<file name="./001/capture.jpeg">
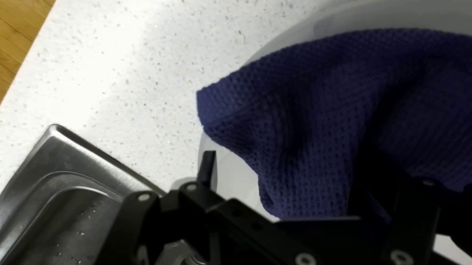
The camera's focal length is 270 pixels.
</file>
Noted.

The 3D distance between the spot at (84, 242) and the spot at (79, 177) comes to 3.7 inches.
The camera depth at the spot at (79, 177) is 10.2 inches.
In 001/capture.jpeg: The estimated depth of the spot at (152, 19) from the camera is 7.6 inches.
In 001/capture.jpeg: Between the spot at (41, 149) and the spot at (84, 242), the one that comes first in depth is the spot at (41, 149).
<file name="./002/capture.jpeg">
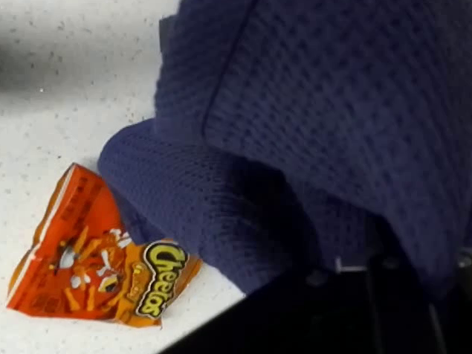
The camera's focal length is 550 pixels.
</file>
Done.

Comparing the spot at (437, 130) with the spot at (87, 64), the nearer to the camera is the spot at (437, 130).
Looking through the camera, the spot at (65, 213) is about 14.0 inches away.
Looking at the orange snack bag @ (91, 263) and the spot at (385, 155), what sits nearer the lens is the spot at (385, 155).
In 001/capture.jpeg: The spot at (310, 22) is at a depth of 7.4 inches.
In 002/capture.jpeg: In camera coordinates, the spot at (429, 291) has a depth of 4.4 inches.
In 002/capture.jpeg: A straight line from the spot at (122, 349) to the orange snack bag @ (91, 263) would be 5.1 inches long.
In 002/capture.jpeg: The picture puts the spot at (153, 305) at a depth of 15.6 inches.
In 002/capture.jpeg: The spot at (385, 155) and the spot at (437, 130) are 0.5 inches apart.
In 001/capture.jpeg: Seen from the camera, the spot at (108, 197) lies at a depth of 10.6 inches.
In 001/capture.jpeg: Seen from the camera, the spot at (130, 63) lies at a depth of 8.2 inches.
